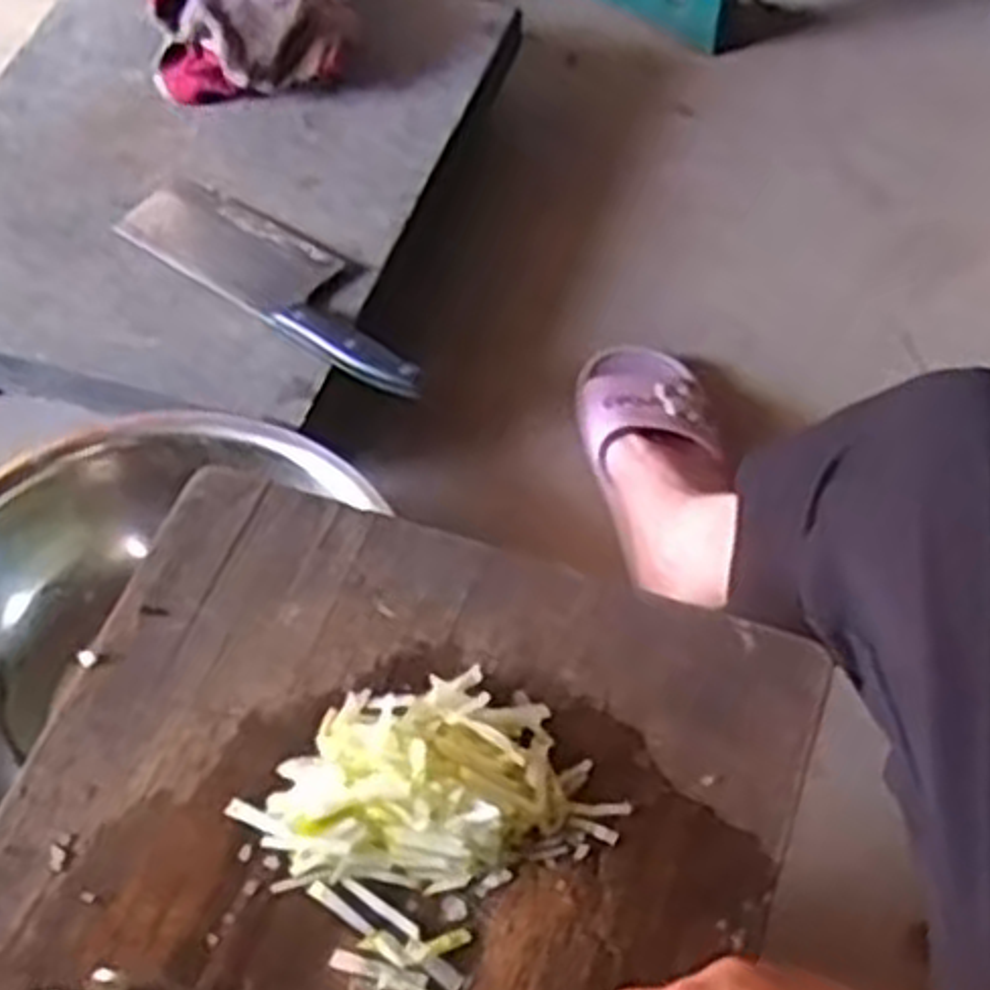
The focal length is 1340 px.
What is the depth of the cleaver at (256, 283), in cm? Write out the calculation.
Opposite edges: (134, 205), (419, 376)
Actual size ~ 25.6 cm
Size in pixels = sqrt((419 - 134)**2 + (376 - 205)**2) = 332 px
Depth = focal length * actual size / size in pixels = 1340 * 25.6 / 332 = 103.3 cm
